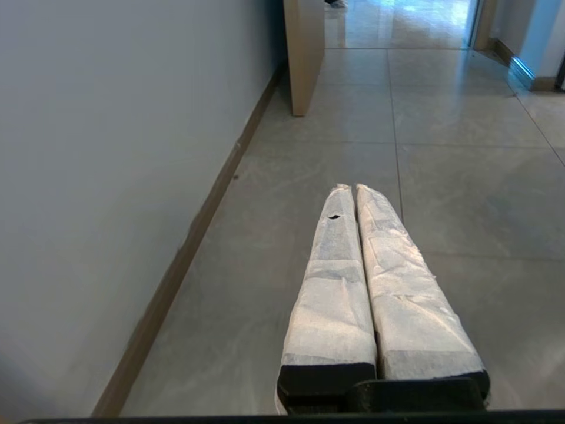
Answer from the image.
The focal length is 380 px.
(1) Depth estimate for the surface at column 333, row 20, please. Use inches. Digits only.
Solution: 122
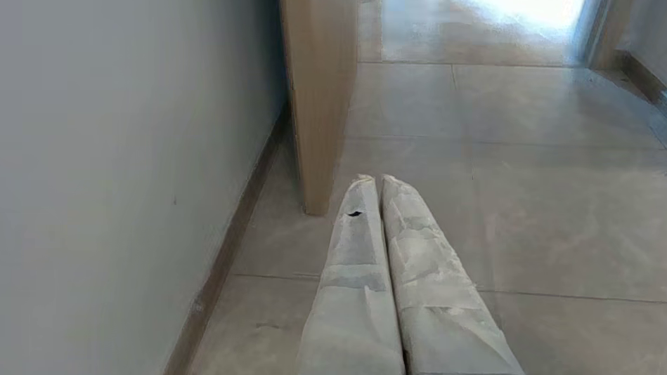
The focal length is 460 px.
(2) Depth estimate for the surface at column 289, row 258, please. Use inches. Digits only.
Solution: 43
